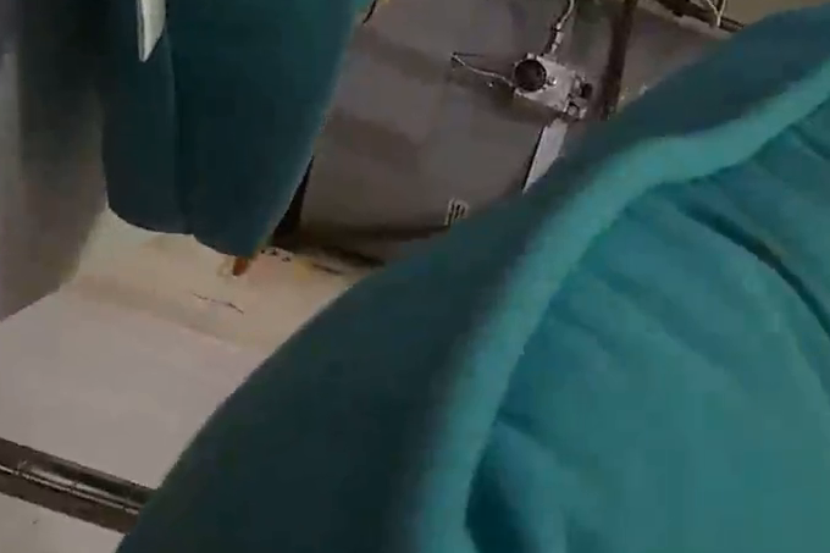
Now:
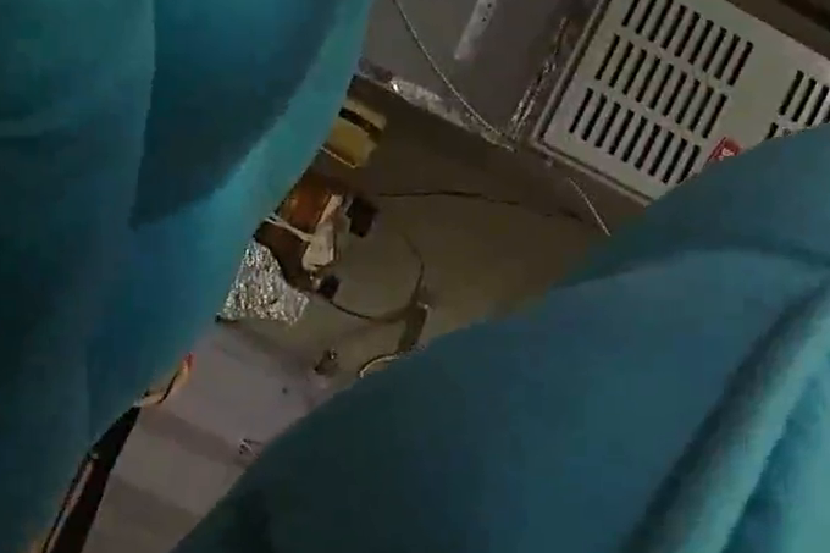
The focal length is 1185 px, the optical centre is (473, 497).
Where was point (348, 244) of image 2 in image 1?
out of view
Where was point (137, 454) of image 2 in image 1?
[347, 80]
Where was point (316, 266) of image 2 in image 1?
out of view
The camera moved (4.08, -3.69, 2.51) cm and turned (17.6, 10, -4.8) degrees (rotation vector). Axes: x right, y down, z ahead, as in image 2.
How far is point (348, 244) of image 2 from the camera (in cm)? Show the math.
In image 1: out of view, so can't triangulate
Depth ≈ 236.4 cm
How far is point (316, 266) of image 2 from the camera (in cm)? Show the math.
In image 1: out of view, so can't triangulate
Depth ≈ 223.7 cm
